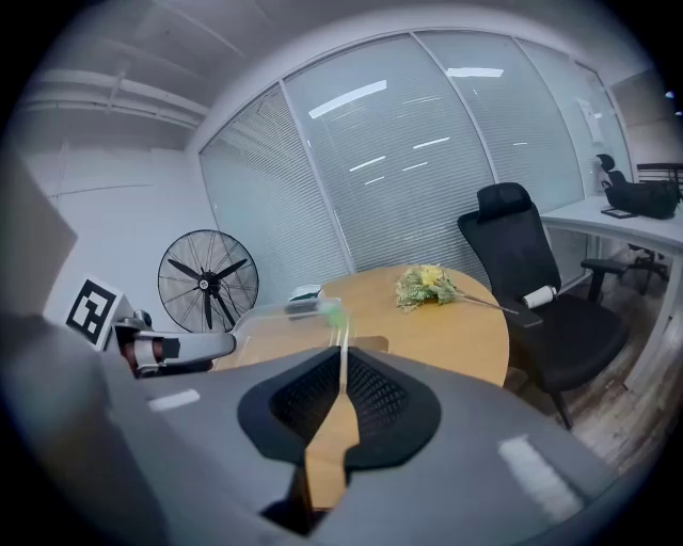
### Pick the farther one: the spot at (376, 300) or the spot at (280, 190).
The spot at (280, 190)

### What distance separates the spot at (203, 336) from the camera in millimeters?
~122 mm

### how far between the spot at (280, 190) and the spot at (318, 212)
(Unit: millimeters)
~344 mm

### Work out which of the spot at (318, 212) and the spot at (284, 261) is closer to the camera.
The spot at (318, 212)

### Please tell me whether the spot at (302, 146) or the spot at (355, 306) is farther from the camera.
The spot at (302, 146)

